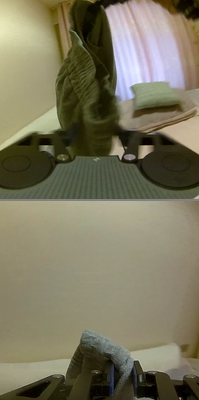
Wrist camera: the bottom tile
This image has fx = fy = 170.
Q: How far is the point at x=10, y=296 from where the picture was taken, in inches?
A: about 33.8 in
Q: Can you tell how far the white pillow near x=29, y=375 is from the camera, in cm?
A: about 81.1 cm
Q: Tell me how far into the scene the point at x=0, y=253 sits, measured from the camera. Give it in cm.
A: about 78.9 cm
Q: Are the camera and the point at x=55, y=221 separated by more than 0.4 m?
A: yes
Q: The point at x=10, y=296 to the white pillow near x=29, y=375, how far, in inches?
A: about 16.9 in
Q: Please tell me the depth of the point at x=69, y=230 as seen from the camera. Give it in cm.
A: about 89.8 cm
